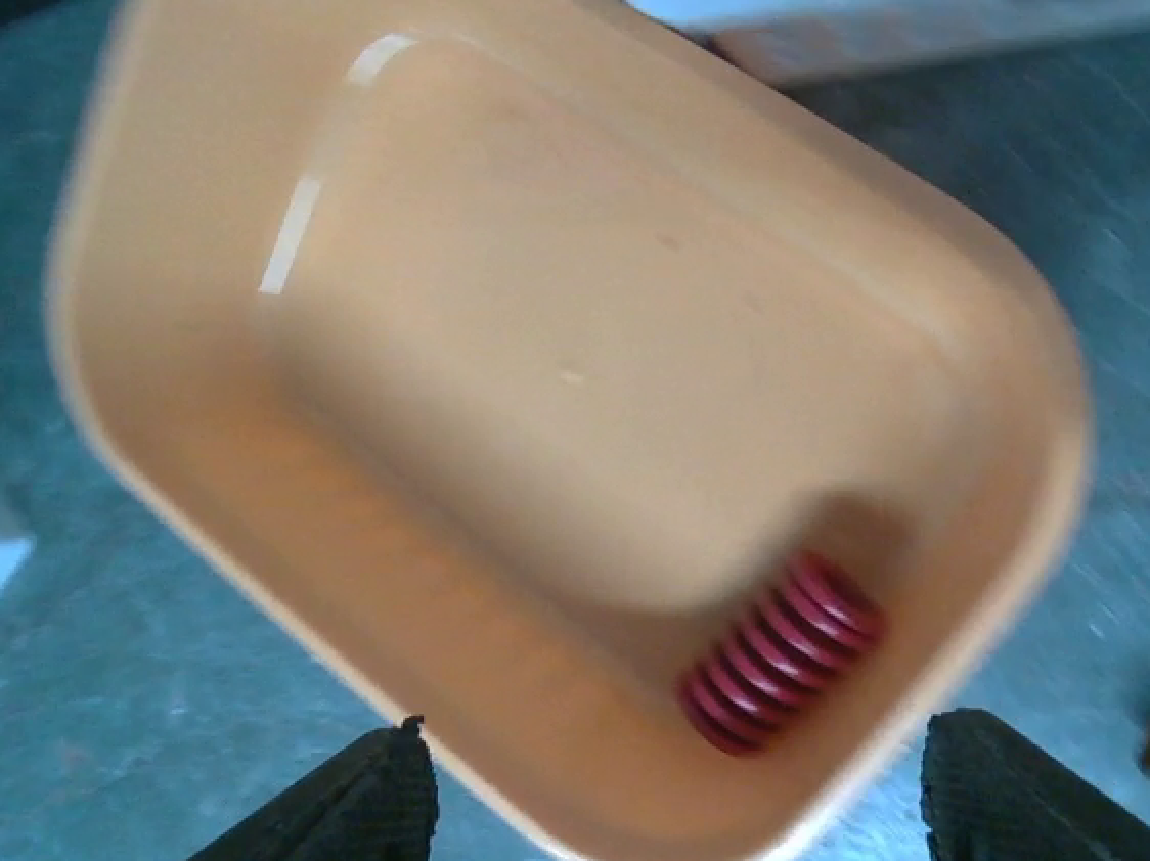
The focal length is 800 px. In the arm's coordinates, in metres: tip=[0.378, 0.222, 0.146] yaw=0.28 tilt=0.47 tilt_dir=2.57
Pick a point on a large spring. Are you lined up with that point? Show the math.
Large spring: at (811, 622)
Going straight down, the gripper lands at: (812, 558)
Gap right in the image ~ 0.001 m
Gap up in the image ~ -0.015 m
Image right, in the arm's axes = (cos(yaw), sin(yaw)) = (cos(0.28), sin(0.28)) = (0.961, 0.276)
Image up, in the arm's axes = (-sin(yaw), cos(yaw)) = (-0.276, 0.961)
Move = gap right * image right + gap up * image up = 0.001 * (0.961, 0.276) + (-0.015) * (-0.276, 0.961) = (0.005, -0.014) m
Target = tip + move = (0.378, 0.222) + (0.005, -0.014) = (0.383, 0.208) m
Distance to move = sqrt(0.005**2 + (-0.014)**2) = 0.015 m
Lined up (within 0.02 m)? 0.015 < 0.02, so yes
